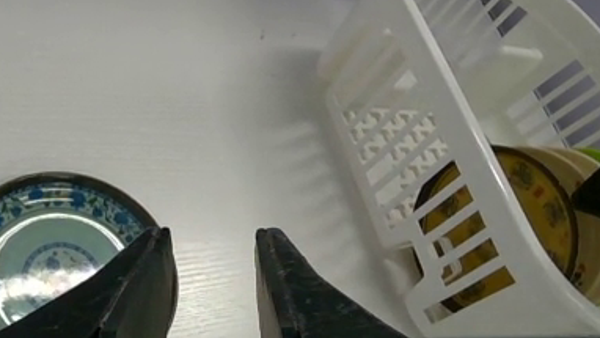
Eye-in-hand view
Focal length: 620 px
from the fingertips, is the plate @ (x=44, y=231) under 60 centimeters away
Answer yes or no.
Yes
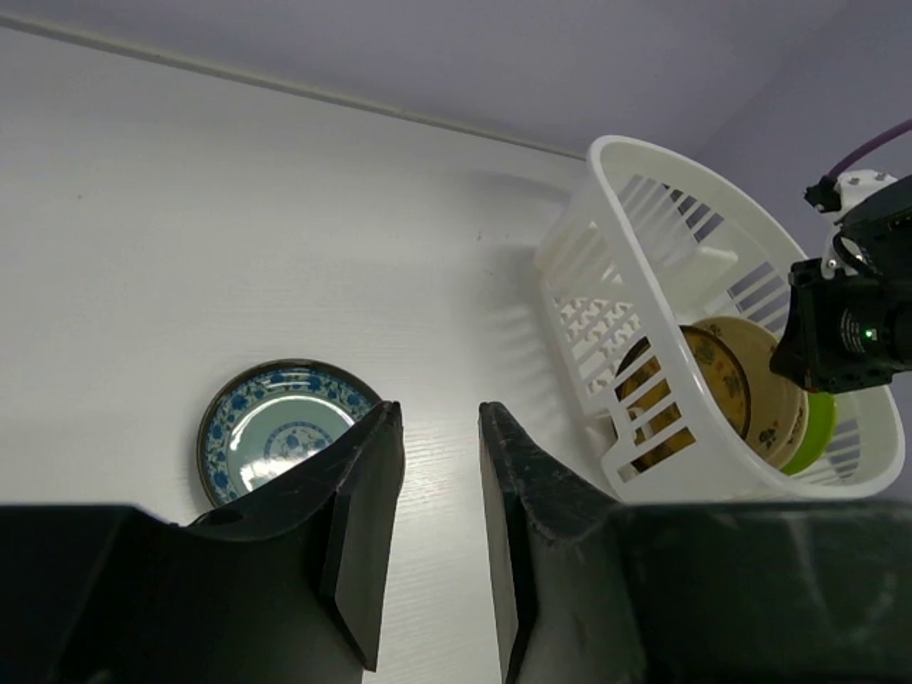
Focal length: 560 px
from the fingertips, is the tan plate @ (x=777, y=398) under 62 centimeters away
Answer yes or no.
Yes
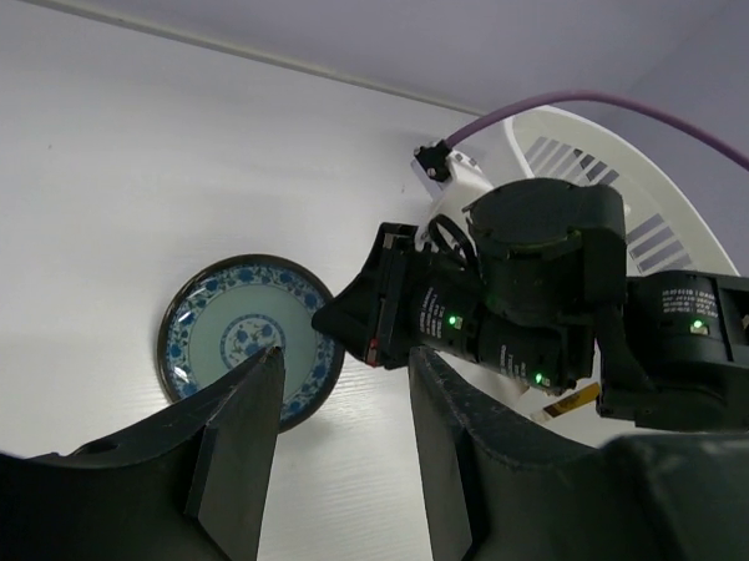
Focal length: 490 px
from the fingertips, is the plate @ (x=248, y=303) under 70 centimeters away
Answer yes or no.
Yes
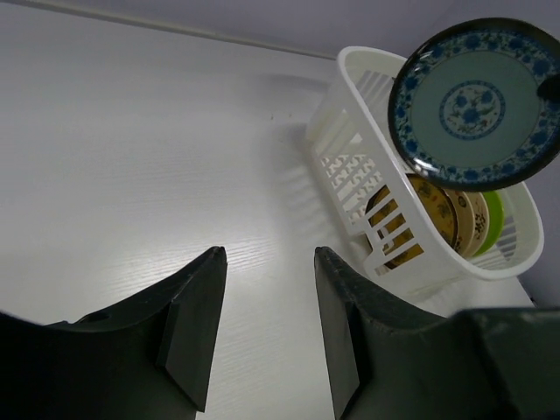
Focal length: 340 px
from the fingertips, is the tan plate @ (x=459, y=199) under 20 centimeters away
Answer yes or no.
No
